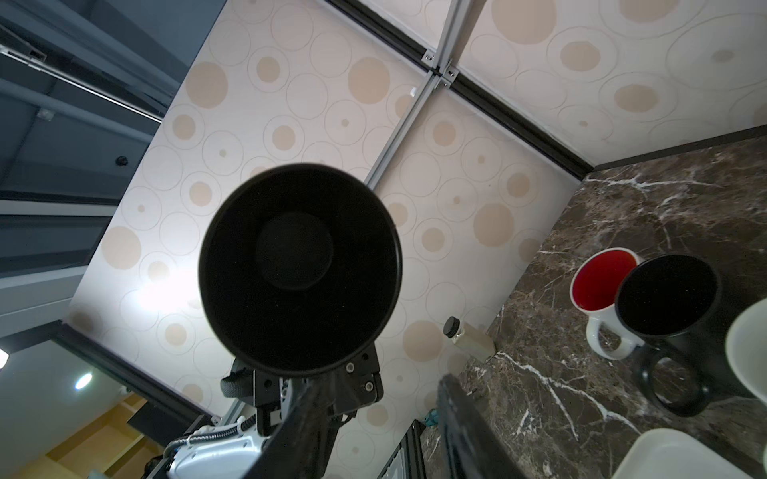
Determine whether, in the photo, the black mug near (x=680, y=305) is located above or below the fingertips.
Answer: Above
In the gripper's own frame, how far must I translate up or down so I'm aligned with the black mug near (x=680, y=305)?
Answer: 3.5 in down
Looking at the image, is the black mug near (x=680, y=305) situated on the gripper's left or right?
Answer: Right
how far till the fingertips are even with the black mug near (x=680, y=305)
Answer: 5.7 in
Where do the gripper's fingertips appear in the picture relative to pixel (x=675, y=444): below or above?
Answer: Above
